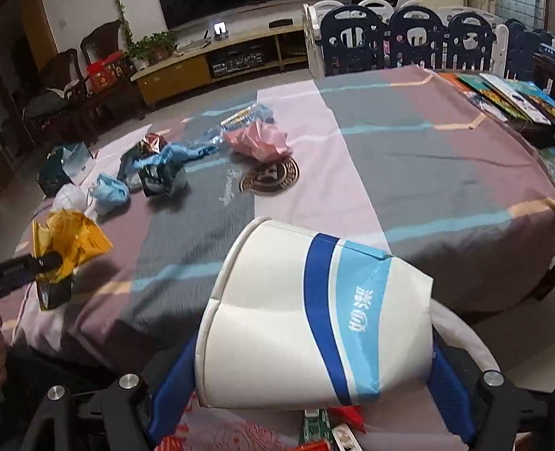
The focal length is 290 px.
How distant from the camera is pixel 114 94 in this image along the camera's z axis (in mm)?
2048

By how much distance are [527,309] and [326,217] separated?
714 mm

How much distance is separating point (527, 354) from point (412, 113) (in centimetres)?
65.4

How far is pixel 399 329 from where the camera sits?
0.085m

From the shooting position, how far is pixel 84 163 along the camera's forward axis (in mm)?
548

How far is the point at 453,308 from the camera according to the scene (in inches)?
11.35

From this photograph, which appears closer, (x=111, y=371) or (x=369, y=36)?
(x=111, y=371)

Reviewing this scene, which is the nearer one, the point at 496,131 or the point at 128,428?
the point at 128,428

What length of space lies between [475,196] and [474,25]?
1.698m

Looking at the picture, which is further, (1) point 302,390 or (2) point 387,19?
(2) point 387,19

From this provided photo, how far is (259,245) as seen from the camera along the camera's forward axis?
111 millimetres

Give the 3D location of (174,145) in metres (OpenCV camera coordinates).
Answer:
(-0.170, -0.131, 0.441)

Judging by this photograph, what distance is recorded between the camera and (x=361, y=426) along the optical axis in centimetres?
27.3

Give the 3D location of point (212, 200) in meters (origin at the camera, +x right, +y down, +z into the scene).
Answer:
(-0.084, -0.032, 0.367)

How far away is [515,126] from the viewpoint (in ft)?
1.098

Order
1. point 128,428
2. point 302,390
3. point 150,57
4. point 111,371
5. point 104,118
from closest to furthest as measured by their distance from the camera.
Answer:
point 128,428 < point 302,390 < point 111,371 < point 150,57 < point 104,118

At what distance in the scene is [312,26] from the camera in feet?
4.263

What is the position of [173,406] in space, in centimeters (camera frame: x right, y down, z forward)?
(-3.2, 5.2, 6.9)

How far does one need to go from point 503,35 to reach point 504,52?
122 millimetres

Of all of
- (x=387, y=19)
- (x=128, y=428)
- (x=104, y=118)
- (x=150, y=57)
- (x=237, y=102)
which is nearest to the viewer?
(x=128, y=428)

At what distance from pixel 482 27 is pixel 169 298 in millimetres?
2011

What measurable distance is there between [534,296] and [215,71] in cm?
248.2

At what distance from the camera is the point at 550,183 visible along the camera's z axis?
24.9 cm
